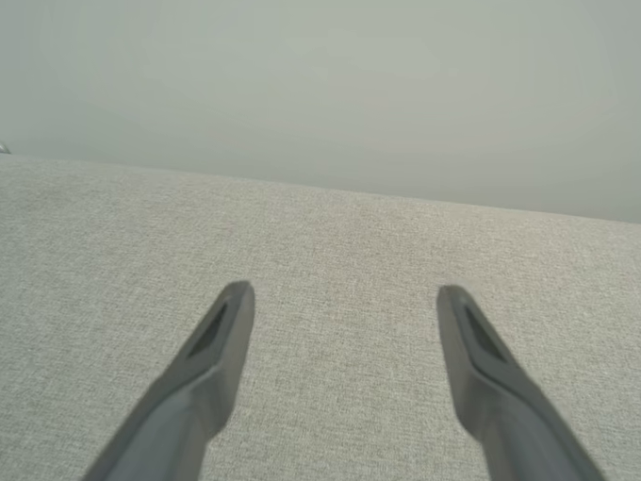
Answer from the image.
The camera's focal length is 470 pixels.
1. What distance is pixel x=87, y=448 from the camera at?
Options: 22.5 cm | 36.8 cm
22.5 cm
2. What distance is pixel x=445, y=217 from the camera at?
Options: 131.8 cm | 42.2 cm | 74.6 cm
42.2 cm
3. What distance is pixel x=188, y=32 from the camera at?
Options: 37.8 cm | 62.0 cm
62.0 cm
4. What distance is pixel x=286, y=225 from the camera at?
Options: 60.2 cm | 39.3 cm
39.3 cm
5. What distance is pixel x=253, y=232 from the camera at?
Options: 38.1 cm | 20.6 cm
38.1 cm
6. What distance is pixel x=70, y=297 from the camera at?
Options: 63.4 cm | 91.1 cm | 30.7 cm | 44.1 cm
30.7 cm
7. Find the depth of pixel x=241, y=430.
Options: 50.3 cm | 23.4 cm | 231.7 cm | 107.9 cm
23.4 cm
